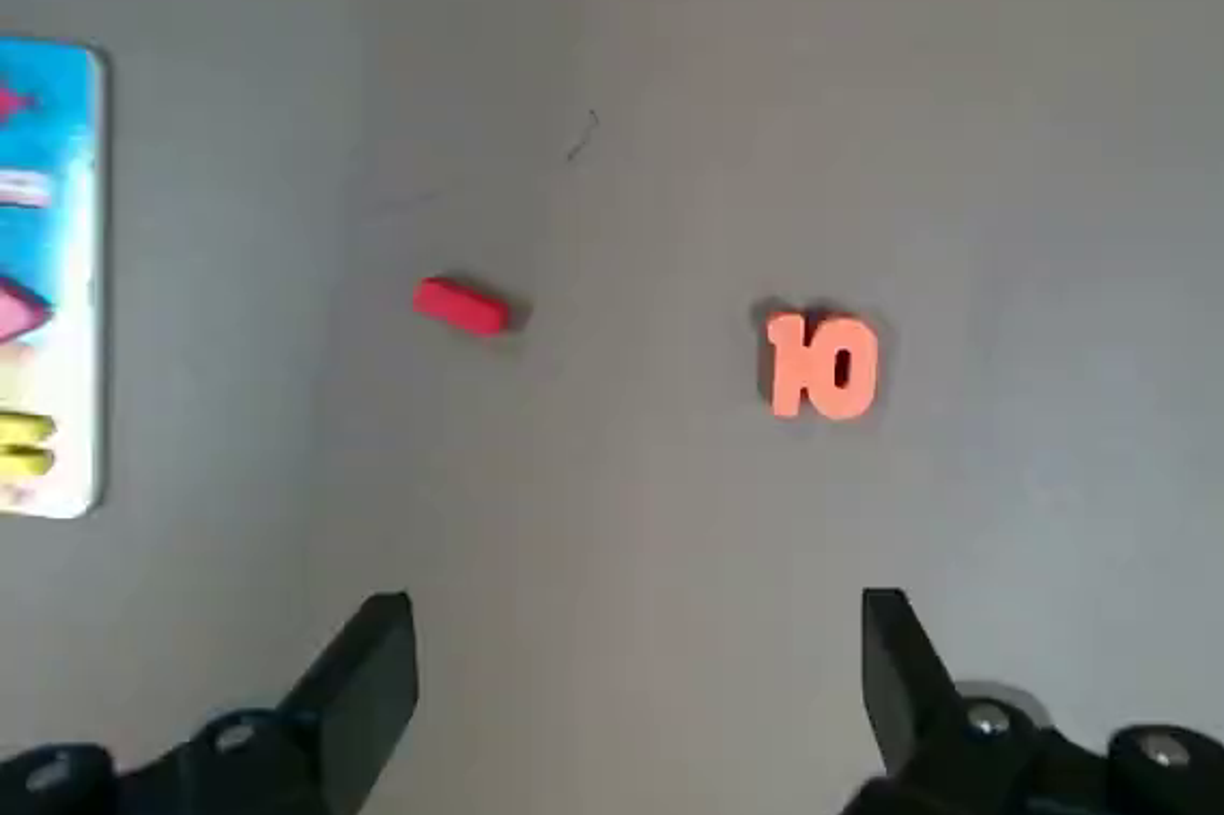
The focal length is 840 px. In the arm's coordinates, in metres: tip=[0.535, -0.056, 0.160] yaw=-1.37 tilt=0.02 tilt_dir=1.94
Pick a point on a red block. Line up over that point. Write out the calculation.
Red block: at (442, 299)
Spot straight below the gripper: (677, 412)
Error right in the picture ≈ -0.084 m
Error up in the picture ≈ 0.044 m
Picture right, in the arm's axes = (cos(yaw), sin(yaw)) = (cos(-1.37), sin(-1.37)) = (0.199, -0.980)
Picture up, in the arm's axes = (-sin(yaw), cos(yaw)) = (0.980, 0.199)
Move = error right * picture right + error up * picture up = -0.084 * (0.199, -0.980) + 0.044 * (0.980, 0.199) = (0.026, 0.091) m
Goal = tip + move = (0.535, -0.056) + (0.026, 0.091) = (0.561, 0.035) m
Length of the move = sqrt(0.026^2 + 0.091^2) = 0.095 m
Already lined up (within 0.02 m)? 0.095 >= 0.02, so no
